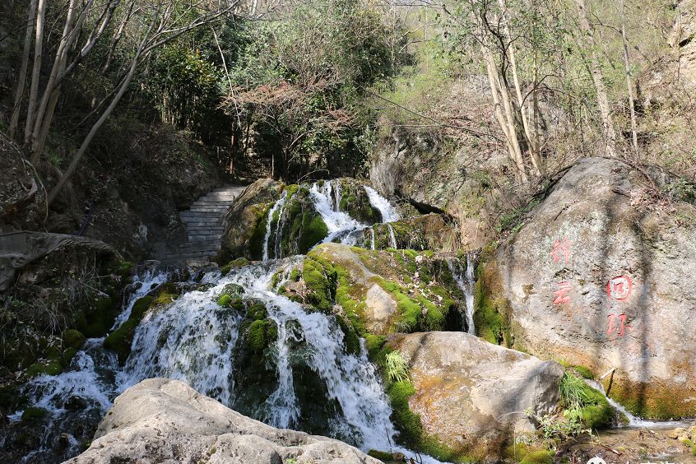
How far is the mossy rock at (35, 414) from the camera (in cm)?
607.0
